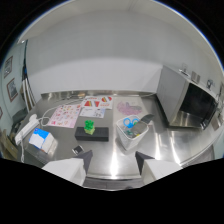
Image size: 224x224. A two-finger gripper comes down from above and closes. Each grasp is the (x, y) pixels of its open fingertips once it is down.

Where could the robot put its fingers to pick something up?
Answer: [[82, 125], [97, 125]]

